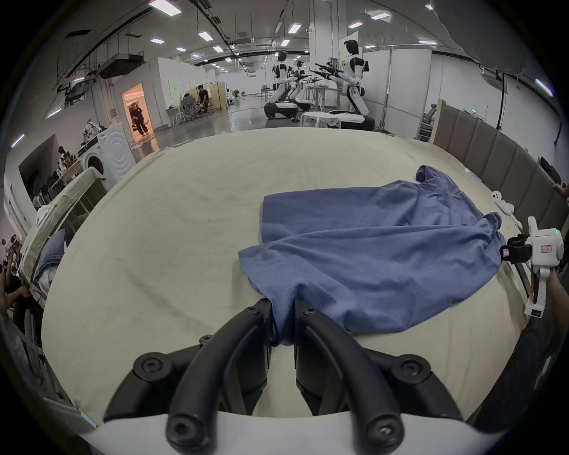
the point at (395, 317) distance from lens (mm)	144
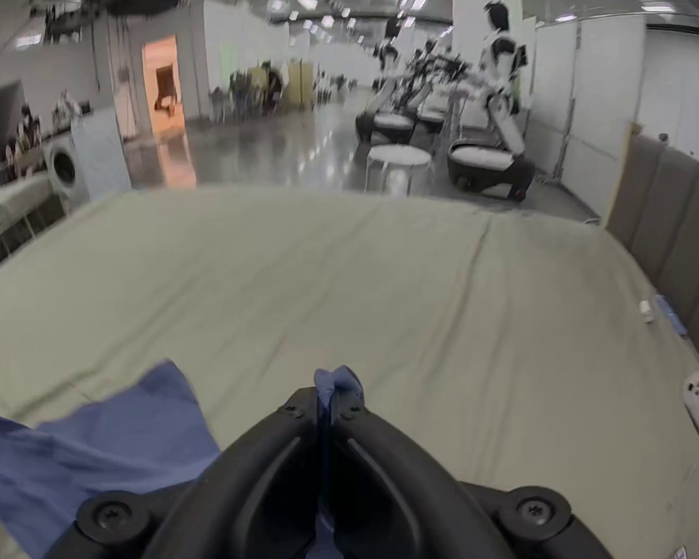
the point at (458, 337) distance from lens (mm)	423
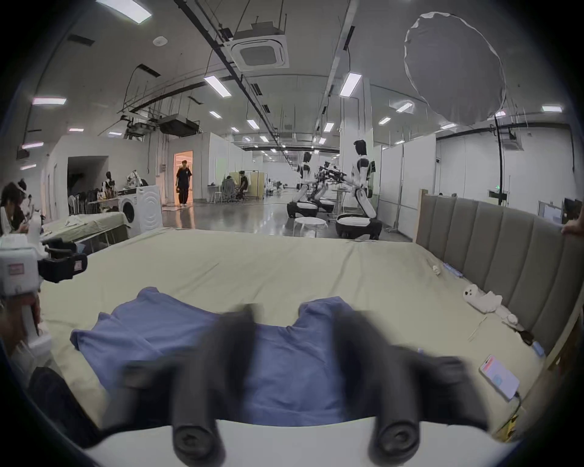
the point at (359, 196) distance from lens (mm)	2496
